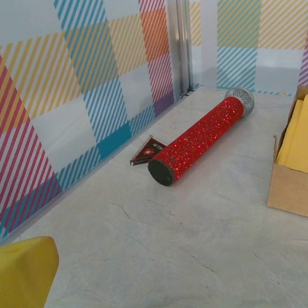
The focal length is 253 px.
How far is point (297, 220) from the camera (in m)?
0.246
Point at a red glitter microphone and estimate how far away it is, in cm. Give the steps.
Pixel: (197, 138)
Edges: (193, 125), (211, 145)
Apparent size = sqrt((211 - 193)^2 + (145 - 125)^2) = 27 px
Real size ≈ 3.7 cm
Distance = focal length * real size / apparent size = 253 * 3.7 / 27 = 34.7 cm
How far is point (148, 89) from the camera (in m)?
0.524
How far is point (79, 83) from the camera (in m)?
0.366
